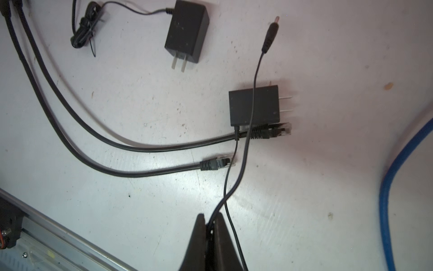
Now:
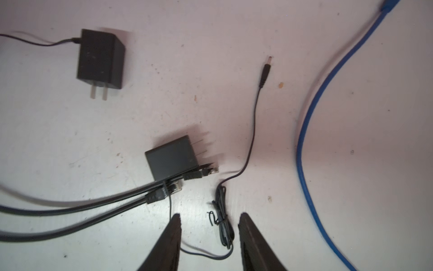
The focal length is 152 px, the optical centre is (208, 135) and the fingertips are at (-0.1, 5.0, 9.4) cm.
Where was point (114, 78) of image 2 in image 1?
[195, 51]
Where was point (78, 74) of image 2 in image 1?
[166, 44]
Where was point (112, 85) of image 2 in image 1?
[191, 58]
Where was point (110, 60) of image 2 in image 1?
[196, 33]
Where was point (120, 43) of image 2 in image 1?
[207, 15]
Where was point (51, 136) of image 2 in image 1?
[135, 96]
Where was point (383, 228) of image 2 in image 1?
out of view
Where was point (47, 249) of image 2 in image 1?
[118, 185]
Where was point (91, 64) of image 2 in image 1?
[179, 35]
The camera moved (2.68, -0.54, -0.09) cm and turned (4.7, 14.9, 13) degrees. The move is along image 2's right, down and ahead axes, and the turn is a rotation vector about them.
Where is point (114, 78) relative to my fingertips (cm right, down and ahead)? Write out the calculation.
Same point in image 1: (195, 51)
Lens distortion: small
Corrected for the turn = (195, 51) rotated by (-4.7, -14.9, -13) degrees = (137, 71)
Shift in x = 137 − 114 = 23 px
Pixels from centre = 137 − 208 = -71 px
Depth = (focal length × move right − pixels from centre × move ahead) ÷ shift = (152 × 2.68 − (-71) × (-0.09)) ÷ 23 = (407.36 − 6.39) ÷ 23 = 400.97 ÷ 23 = 17.4 cm
Right of the camera ≈ -10.7 cm
Down from the camera ≈ -6.1 cm
From the fingertips = (right, down, depth) − fingertips = (-10.7, -6.1, 17.4) − (-0.1, 5.0, 9.4) = (-10.6, -11.1, 8.0) cm
Between the fingers? no
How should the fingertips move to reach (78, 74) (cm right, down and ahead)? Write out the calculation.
Same point in image 1: (166, 44)
Lens distortion: small
Corrected for the turn = (166, 44) rotated by (-4.7, -14.9, -13) degrees = (102, 67)
Shift in x = 102 − 78 = 24 px
Pixels from centre = 102 − 208 = -106 px
Depth = (focal length × move right − pixels from centre × move ahead) ÷ shift = (152 × 2.68 − (-106) × (-0.09)) ÷ 24 = (407.36 − 9.54) ÷ 24 = 397.82 ÷ 24 = 16.6 cm
Right of the camera ≈ -14.2 cm
Down from the camera ≈ -6.2 cm
From the fingertips = (right, down, depth) − fingertips = (-14.2, -6.2, 16.6) − (-0.1, 5.0, 9.4) = (-14.1, -11.2, 7.2) cm
Between the fingers? no
